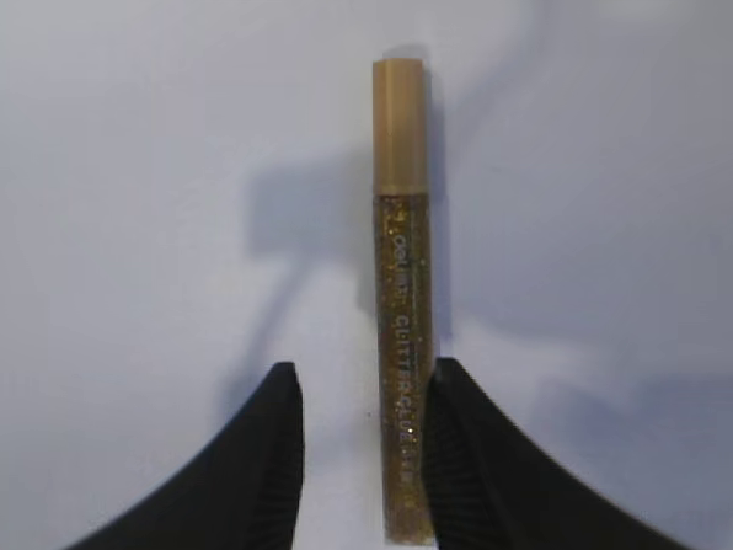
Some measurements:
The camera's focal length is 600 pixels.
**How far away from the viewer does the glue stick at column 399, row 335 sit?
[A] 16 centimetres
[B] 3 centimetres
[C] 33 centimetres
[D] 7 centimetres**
A

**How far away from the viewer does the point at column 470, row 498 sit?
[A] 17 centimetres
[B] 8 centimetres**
B

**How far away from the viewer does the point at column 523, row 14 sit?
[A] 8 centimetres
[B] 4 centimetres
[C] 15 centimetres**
C

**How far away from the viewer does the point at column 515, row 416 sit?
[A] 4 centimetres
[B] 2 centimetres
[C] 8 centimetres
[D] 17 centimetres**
D

